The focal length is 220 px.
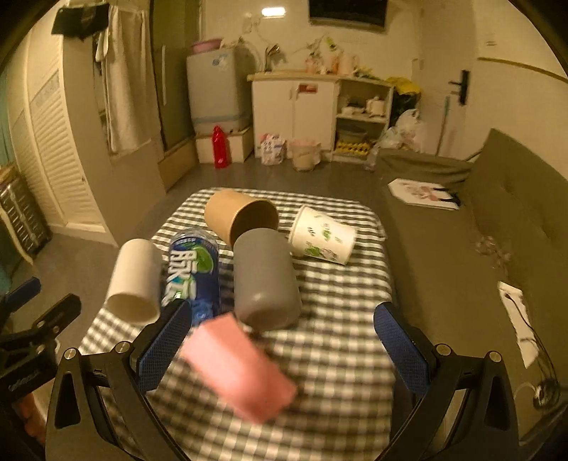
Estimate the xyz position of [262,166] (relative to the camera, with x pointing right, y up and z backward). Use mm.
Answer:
(-180, 621, -1812)

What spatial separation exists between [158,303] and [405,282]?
642 mm

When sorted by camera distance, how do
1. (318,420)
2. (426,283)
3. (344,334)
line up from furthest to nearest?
(426,283) > (344,334) > (318,420)

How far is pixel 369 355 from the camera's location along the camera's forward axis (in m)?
0.202

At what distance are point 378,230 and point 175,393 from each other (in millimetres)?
398

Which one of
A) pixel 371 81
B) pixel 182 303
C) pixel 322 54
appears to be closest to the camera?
pixel 182 303

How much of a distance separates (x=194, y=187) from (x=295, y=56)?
1.588m

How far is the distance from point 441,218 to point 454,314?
454mm

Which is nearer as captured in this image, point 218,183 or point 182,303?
point 182,303

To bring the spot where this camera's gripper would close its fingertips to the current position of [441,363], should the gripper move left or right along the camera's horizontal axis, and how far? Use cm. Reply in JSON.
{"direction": "right", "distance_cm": 5.5}

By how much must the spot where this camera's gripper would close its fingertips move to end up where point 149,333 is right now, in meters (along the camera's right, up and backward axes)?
(-0.055, -0.002, 0.059)

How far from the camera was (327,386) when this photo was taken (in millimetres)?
179

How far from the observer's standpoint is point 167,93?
1.261 m

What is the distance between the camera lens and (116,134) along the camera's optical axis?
87.1cm

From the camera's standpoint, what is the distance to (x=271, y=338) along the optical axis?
0.225 meters

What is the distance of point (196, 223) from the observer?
1.261 ft

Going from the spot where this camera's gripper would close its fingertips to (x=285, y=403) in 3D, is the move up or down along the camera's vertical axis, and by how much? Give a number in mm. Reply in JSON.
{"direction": "down", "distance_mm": 94}

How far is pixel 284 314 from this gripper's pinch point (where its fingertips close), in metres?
0.088

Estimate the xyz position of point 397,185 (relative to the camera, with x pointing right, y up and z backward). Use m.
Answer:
(0.526, 0.244, -0.899)

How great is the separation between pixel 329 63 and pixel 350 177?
3.875 feet

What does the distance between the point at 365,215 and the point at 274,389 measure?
343mm

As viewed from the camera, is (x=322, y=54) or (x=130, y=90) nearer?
(x=130, y=90)

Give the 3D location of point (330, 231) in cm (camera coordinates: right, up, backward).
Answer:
(6.0, 0.9, -27.9)

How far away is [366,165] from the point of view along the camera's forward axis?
1783mm

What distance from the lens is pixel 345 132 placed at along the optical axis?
1756 millimetres

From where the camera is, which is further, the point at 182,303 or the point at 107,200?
the point at 107,200

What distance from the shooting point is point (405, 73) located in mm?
1441
